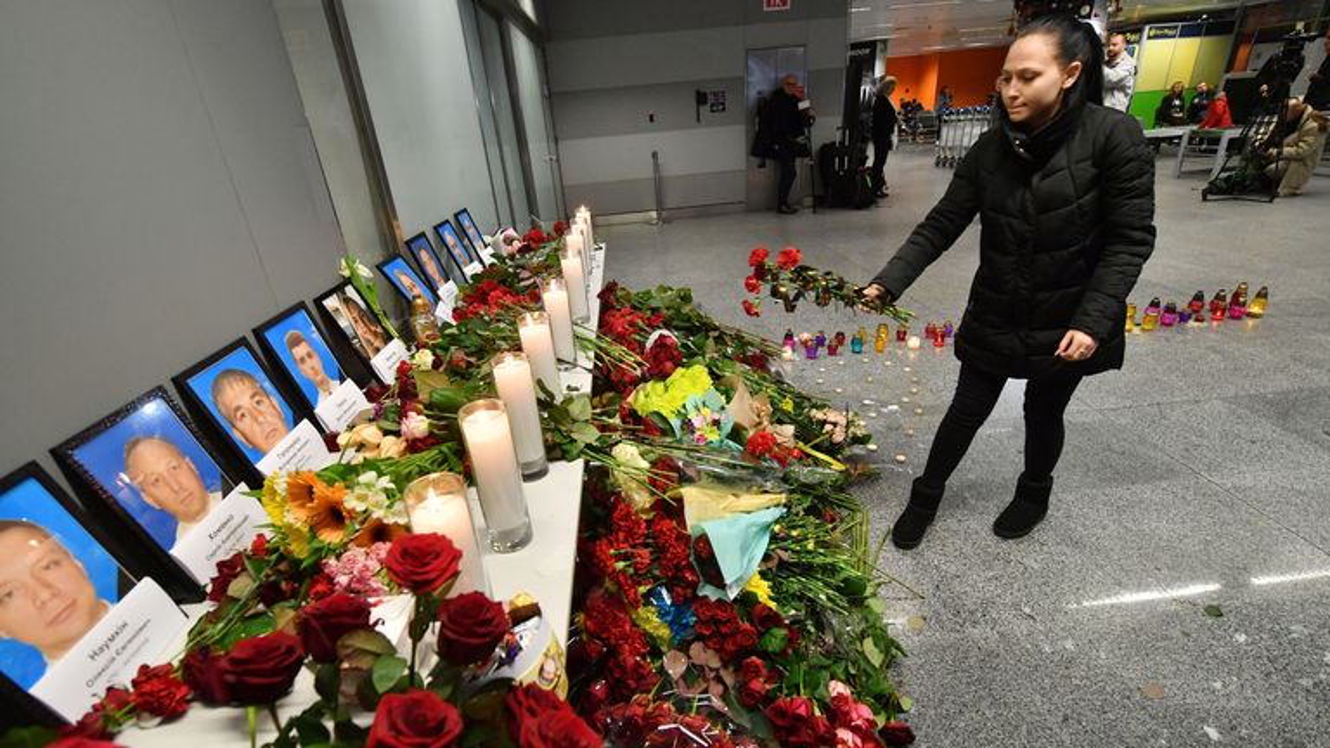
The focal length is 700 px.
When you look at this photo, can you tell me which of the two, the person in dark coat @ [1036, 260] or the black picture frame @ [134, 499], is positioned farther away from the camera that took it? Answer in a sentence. From the camera's viewpoint, the farther of the person in dark coat @ [1036, 260] and the black picture frame @ [134, 499] is the person in dark coat.
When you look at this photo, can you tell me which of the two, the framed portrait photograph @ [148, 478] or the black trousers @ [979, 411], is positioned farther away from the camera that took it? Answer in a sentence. From the camera's viewpoint, the farther of the framed portrait photograph @ [148, 478] and the black trousers @ [979, 411] is the black trousers.
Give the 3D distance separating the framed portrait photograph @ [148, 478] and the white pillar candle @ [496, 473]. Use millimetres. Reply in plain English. Straight-line distance, the framed portrait photograph @ [148, 478] to the white pillar candle @ [496, 473]: 585 millimetres.
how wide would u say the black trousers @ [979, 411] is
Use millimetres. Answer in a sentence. The span of the black trousers @ [979, 411] from edge to edge is 352 millimetres.
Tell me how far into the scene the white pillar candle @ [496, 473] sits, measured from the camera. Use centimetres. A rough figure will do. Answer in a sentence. The white pillar candle @ [496, 473] has a depth from the camera of 117 centimetres.
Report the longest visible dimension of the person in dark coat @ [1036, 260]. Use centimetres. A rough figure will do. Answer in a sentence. Judging from the image, the person in dark coat @ [1036, 260] is about 135 centimetres long.
